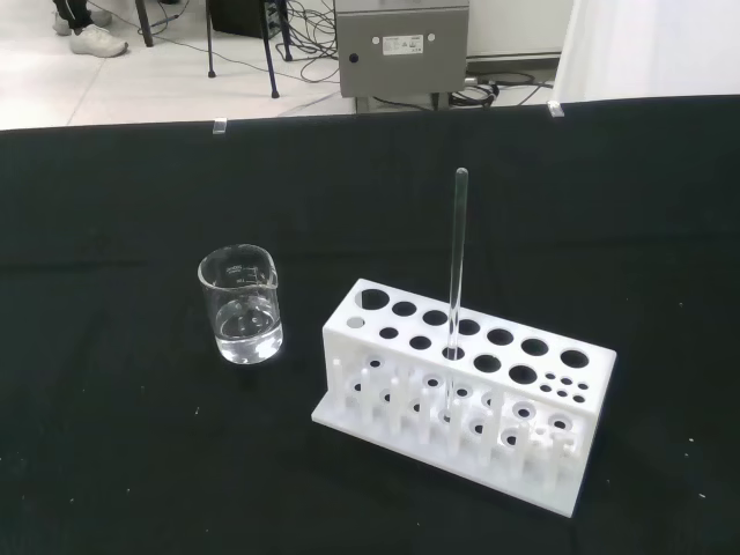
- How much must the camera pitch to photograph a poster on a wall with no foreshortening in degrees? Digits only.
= 40
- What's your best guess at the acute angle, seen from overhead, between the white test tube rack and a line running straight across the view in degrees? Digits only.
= 26
